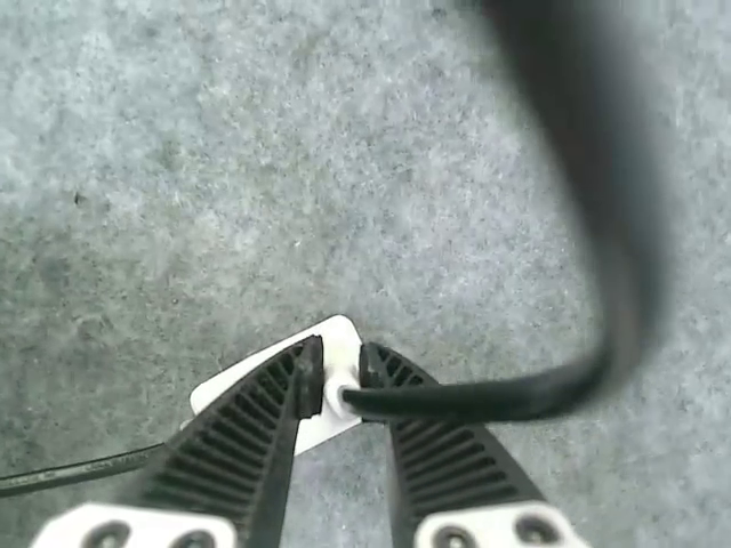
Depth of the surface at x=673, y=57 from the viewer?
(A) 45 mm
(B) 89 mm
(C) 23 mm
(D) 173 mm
(D)

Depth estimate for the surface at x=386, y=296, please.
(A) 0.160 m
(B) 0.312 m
(A)

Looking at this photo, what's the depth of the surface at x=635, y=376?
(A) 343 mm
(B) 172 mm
(B)

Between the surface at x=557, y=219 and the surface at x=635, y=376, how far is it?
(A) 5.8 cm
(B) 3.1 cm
(A)

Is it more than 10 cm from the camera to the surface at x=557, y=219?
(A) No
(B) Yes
(B)

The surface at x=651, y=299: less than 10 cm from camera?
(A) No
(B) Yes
(A)

